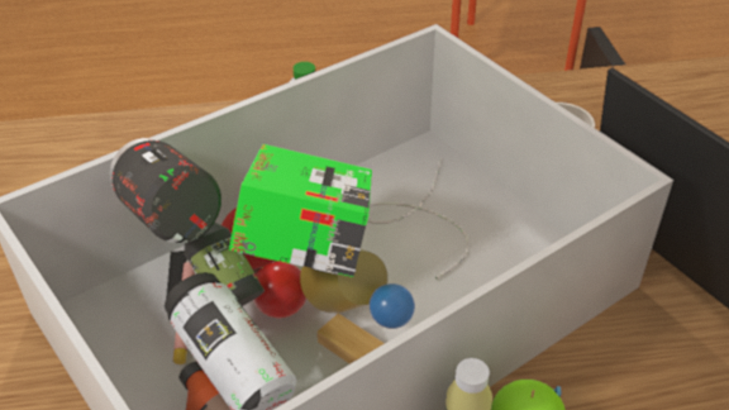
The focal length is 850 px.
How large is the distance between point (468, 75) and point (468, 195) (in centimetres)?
15.9

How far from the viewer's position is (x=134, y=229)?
3.330 ft

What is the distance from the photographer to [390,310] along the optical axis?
85.8 centimetres

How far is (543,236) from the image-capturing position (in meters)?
1.083

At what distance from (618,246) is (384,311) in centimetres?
27.0

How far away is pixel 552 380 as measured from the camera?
91.8cm

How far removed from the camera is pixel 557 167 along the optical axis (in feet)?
3.425

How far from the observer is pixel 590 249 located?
0.876m

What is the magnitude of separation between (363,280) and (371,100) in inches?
12.91

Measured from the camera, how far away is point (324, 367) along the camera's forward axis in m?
0.932

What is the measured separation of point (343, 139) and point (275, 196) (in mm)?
353

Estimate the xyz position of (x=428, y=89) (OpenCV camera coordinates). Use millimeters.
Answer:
(90, -162, 1197)

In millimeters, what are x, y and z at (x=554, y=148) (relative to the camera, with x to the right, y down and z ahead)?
(232, -69, 1034)

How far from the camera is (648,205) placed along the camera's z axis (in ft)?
2.965

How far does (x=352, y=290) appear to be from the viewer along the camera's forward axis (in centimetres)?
88.9

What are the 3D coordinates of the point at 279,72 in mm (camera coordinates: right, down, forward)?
(-287, -446, 2918)
